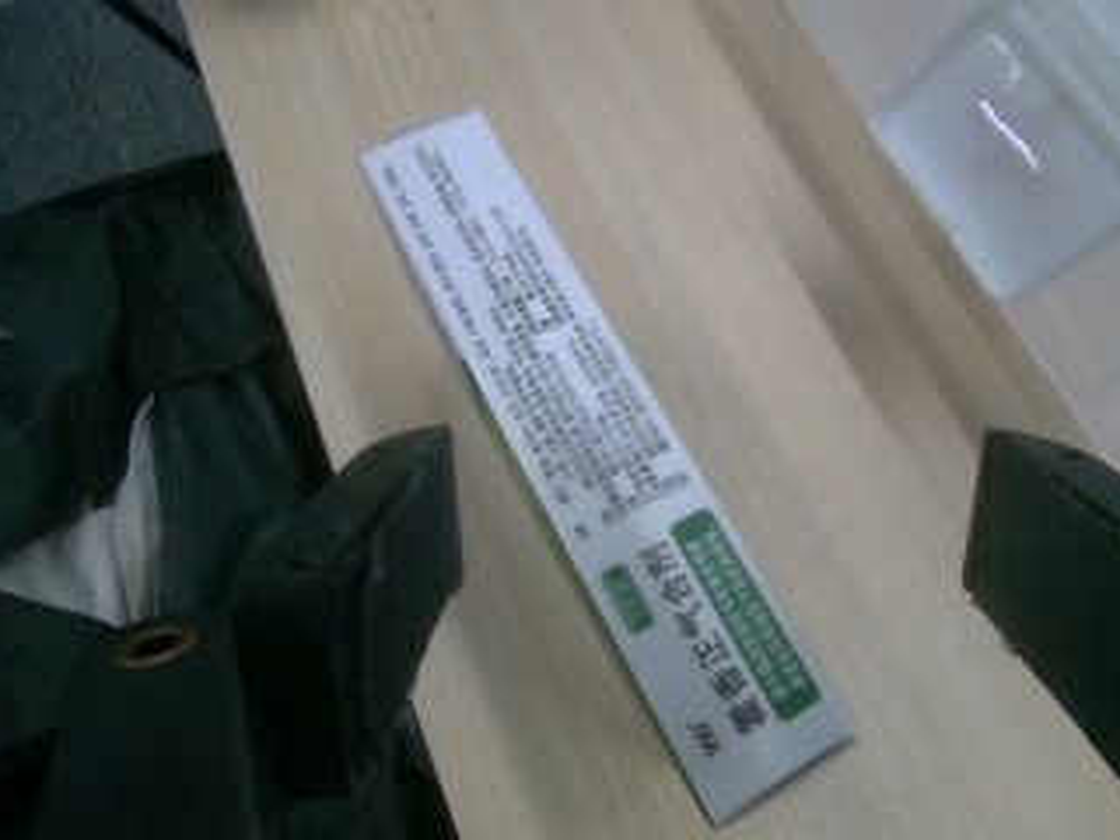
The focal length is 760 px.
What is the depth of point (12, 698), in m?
0.240
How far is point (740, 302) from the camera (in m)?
0.249
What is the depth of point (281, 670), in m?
0.066
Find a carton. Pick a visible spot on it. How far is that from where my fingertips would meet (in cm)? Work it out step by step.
Where the fingertips would meet: pixel (703, 464), depth ≈ 11.2 cm
Carton: pixel (603, 435), depth ≈ 13.2 cm
Ahead = object depth - fingertip depth = 13.2 - 11.2 = 2.0 cm
Right of the fingertips ≈ -1.6 cm
Down from the fingertips ≈ -0.4 cm
Total distance = √(ahead² + right² + down²) = √(2.0² + (-1.6)² + (-0.4)²) = 2.6 cm
